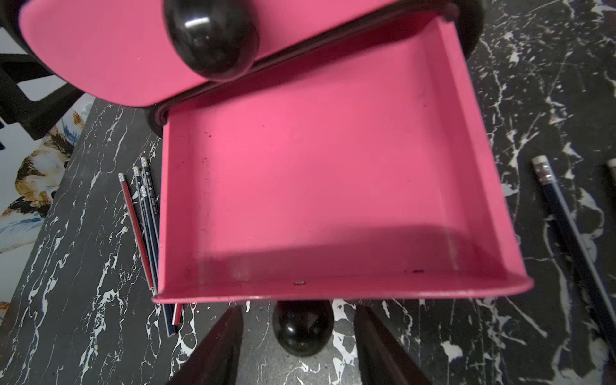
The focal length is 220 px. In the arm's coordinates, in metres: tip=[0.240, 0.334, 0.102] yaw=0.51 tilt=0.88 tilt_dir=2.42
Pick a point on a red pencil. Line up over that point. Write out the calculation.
Red pencil: pixel (120, 175)
Going straight down, the gripper lands at: (308, 314)
Error right in the picture ≈ -0.327 m
Error up in the picture ≈ 0.152 m
Picture right, in the arm's axes = (cos(yaw), sin(yaw)) = (cos(0.51), sin(0.51)) = (0.873, 0.488)
Picture up, in the arm's axes = (-sin(yaw), cos(yaw)) = (-0.488, 0.873)
Move = error right × picture right + error up × picture up = -0.327 × (0.873, 0.488) + 0.152 × (-0.488, 0.873) = (-0.360, -0.027) m
New position = tip + move = (0.240, 0.334) + (-0.360, -0.027) = (-0.120, 0.307) m
Length of the move = √((-0.360)² + (-0.027)²) = 0.361 m
Lined up to begin with (within 0.02 m)? 0.361 ≥ 0.02, so no
